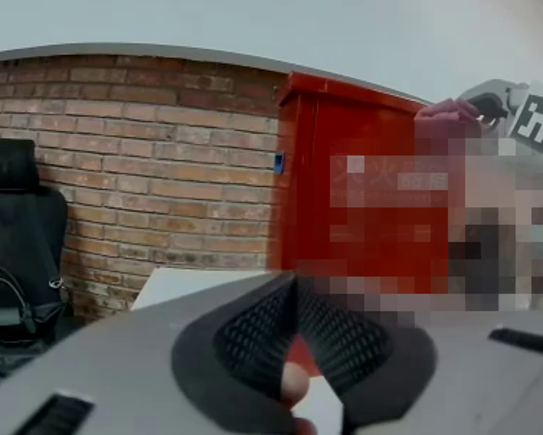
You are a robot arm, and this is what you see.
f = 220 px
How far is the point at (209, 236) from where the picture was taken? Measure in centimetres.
75.3
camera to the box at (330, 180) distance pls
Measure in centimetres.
29.0
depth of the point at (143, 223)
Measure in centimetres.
70.5
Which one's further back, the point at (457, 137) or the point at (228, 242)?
point at (228, 242)
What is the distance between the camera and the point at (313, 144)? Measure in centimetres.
27.3
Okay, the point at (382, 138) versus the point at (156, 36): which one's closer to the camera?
point at (382, 138)
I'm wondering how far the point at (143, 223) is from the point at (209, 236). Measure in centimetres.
23.0
